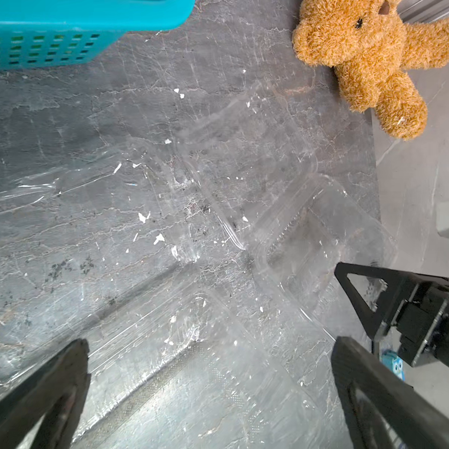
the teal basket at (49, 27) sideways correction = 7 centimeters to the left.
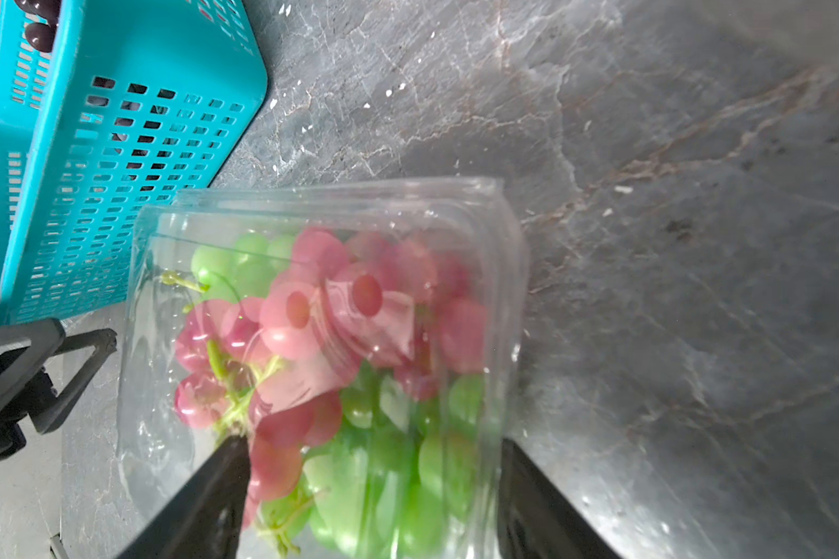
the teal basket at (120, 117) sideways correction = 13 centimeters to the left.
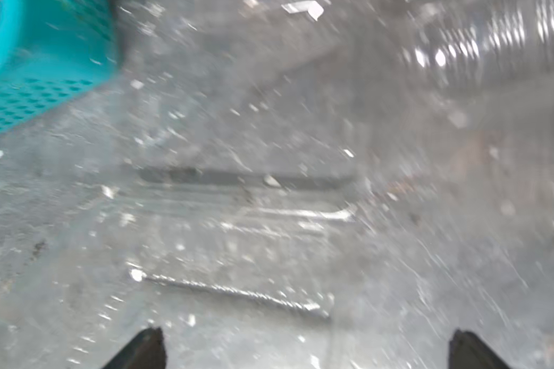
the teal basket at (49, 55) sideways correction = 14 centimeters to the left.
